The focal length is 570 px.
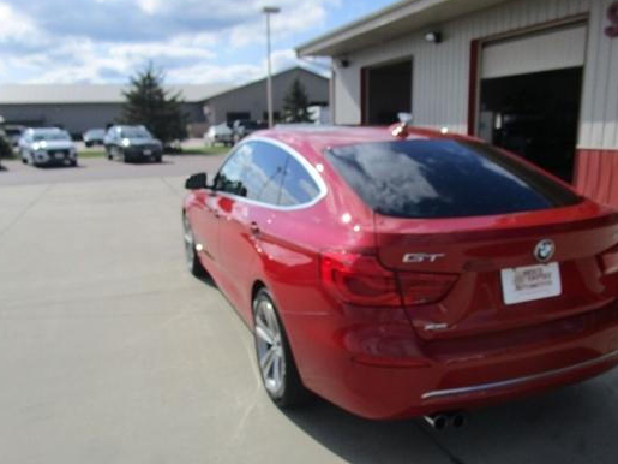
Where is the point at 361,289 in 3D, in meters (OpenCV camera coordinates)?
(0.23, 0.25, 2.49)

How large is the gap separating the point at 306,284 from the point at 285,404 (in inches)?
34.7

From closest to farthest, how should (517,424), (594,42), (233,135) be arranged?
(517,424)
(594,42)
(233,135)

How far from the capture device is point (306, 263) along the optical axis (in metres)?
2.81

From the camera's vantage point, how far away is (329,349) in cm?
263

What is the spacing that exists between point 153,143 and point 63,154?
3781 mm

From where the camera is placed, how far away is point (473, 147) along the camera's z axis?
3.62m

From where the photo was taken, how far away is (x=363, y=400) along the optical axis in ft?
8.37

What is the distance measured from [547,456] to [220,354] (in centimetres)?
233

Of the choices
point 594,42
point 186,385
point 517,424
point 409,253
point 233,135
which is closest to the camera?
point 409,253

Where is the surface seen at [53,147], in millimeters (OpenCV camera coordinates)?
(-10667, -3521, 24088)

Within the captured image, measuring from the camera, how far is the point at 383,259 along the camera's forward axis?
96.4 inches

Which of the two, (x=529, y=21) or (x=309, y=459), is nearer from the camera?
(x=309, y=459)

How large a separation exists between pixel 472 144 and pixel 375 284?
1632mm

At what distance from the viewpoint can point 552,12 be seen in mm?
10112

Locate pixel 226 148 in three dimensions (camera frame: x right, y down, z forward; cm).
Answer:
(-555, -558, 3859)

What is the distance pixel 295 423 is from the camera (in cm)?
320

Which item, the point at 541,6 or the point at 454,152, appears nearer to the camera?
the point at 454,152

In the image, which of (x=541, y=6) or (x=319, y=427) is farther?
(x=541, y=6)

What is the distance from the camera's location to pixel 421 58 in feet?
46.8

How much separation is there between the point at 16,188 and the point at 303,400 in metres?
15.9

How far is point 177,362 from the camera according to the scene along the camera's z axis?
13.4 feet

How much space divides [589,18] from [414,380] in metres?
9.10
